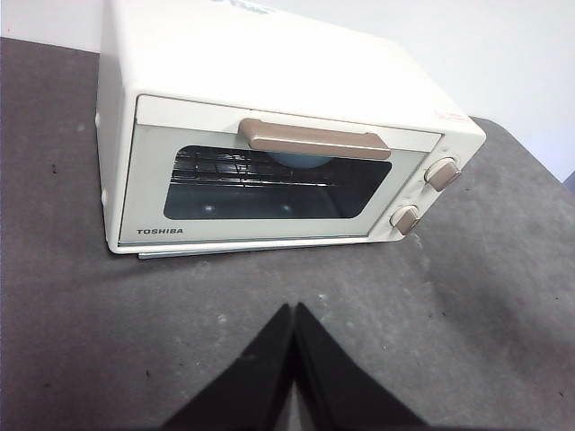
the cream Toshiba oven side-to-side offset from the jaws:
left by 26 mm
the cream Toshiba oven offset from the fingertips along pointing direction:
207 mm
